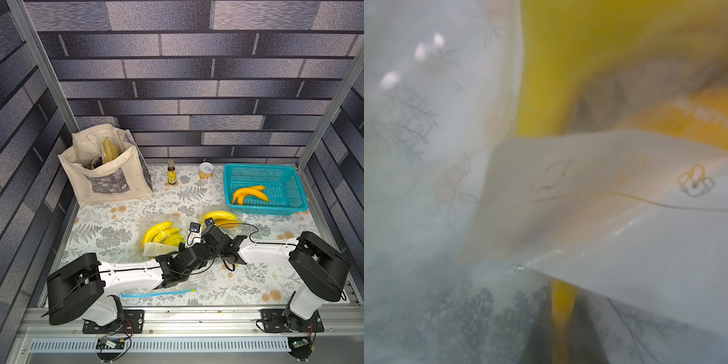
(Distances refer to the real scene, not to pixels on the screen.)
Q: distance from the spot at pixel 418,319 to the spot at pixel 465,158? Round it.
A: 0.07 metres
Q: How much is the distance from the spot at pixel 442,323 to the spot at pixel 437,58? Round it.
A: 0.11 metres
Q: Next, the distance between the spot at pixel 434,209 and the spot at pixel 468,134. Round it.
A: 0.04 metres
